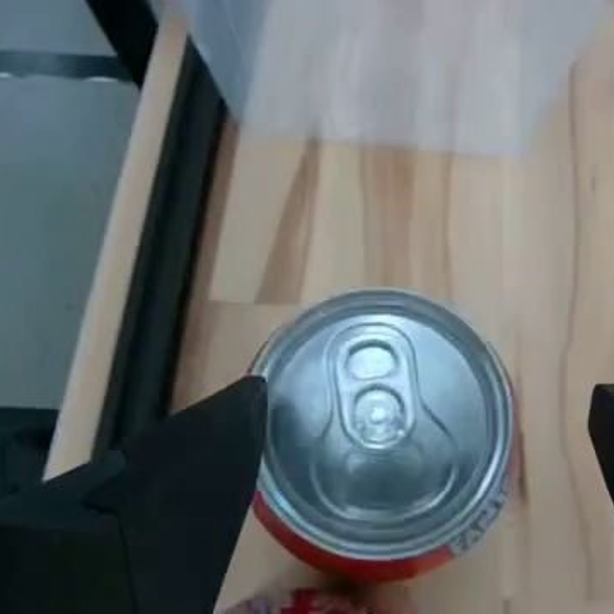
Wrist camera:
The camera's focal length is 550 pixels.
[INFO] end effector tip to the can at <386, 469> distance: 15 mm.
